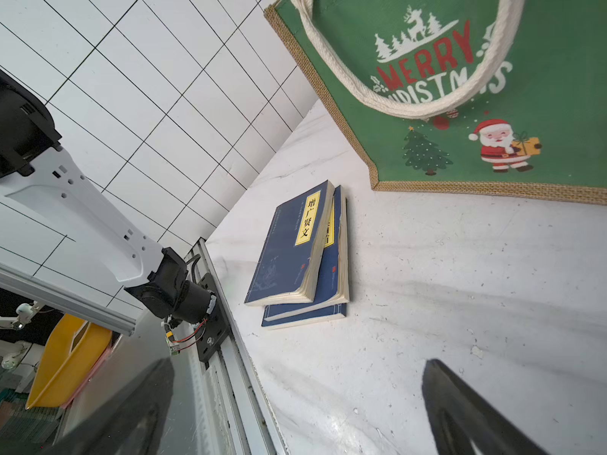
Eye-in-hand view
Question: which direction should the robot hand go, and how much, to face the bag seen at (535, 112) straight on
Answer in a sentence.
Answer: Translate 0.177 m right and 0.074 m up.

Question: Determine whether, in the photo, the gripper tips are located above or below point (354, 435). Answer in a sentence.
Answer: In the photo, the gripper tips are above point (354, 435).

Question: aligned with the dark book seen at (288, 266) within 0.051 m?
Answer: Nope

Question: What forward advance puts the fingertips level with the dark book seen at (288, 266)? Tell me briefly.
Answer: Approximately 0.235 m.

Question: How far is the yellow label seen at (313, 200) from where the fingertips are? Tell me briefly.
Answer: Approximately 0.327 m.

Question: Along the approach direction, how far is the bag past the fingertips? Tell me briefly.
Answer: Close to 0.144 m.

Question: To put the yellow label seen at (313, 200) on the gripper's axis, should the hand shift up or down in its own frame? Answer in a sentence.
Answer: It's down.

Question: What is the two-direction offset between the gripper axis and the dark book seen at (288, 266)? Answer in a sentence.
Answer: Move 0.015 m left and 0.118 m down.

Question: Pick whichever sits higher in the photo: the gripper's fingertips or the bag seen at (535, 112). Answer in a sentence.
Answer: In the photo, the bag seen at (535, 112) appears higher than the gripper's fingertips.

